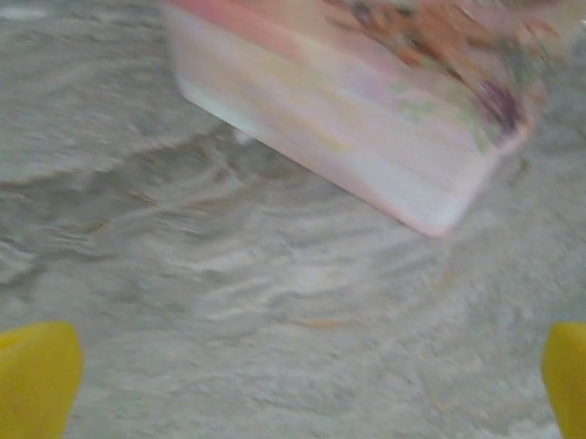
**What lateral correction lines the TCP up with the pink box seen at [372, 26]?
A) 2.4 centimeters left
B) 2.4 centimeters right**
B

**how far forward along the gripper's pointing direction is the pink box relative to the finger tips
A) 12.3 centimeters
B) 6.7 centimeters**
A

